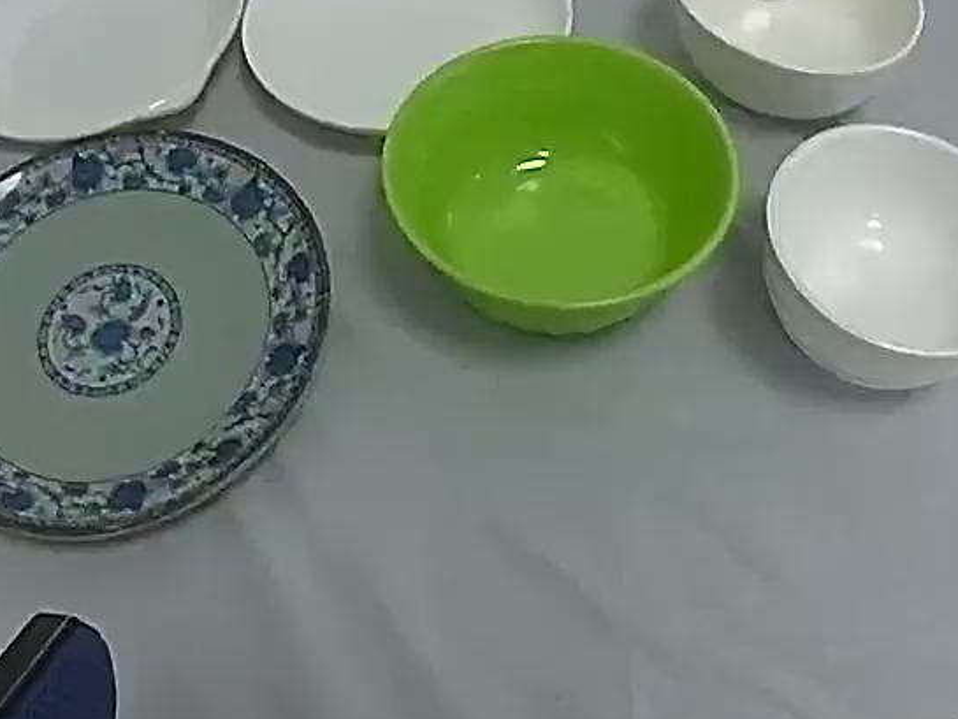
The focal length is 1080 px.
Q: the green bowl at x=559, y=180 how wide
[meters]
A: It's about 0.121 m across.
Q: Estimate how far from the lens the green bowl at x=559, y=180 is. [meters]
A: 0.439 m or so.
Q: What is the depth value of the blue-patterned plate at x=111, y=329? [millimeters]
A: About 399 mm from the camera.
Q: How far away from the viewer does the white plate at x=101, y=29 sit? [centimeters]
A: 48.9 cm.
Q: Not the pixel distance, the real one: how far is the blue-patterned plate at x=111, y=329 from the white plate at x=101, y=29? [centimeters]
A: Approximately 17.7 cm.
